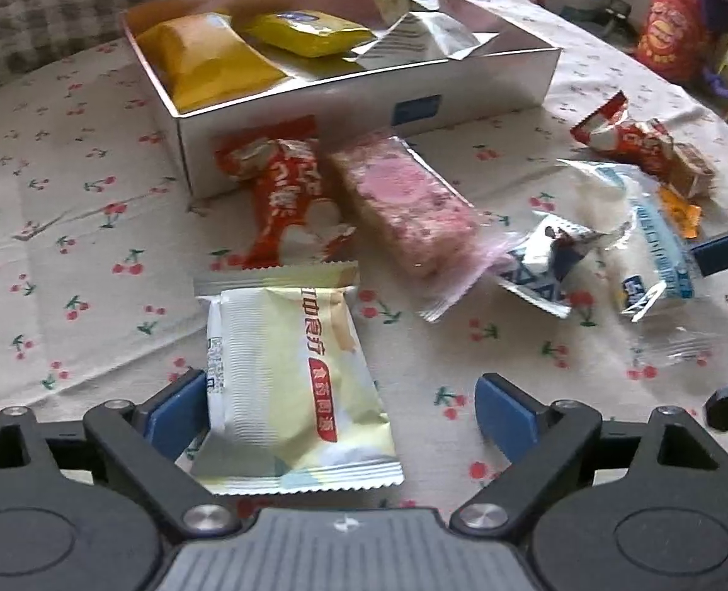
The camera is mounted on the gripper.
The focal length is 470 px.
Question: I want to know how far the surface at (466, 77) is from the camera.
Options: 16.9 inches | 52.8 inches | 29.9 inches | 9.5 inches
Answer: 9.5 inches

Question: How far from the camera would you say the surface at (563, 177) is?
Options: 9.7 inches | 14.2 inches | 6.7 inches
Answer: 9.7 inches

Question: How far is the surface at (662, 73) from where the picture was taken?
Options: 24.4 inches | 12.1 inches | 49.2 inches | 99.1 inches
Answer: 49.2 inches

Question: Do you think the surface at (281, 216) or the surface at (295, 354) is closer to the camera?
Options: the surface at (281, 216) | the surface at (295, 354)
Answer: the surface at (295, 354)

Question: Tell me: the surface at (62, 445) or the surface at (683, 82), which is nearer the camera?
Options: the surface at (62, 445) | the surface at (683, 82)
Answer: the surface at (62, 445)

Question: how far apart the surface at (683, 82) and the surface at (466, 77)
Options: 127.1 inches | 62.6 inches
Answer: 62.6 inches

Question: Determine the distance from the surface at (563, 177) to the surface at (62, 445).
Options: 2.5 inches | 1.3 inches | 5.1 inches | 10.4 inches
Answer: 10.4 inches

